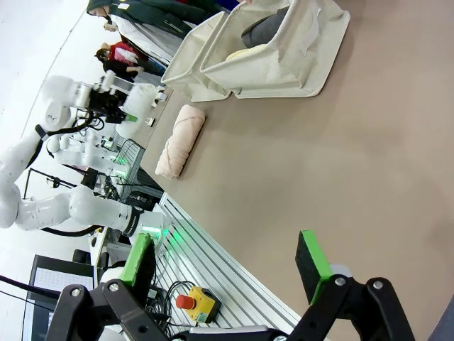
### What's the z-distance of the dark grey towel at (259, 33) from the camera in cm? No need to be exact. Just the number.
49

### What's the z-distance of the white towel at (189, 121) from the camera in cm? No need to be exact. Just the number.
69

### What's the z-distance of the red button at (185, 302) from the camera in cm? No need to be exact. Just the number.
60

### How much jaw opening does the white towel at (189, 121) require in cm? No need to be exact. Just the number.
8

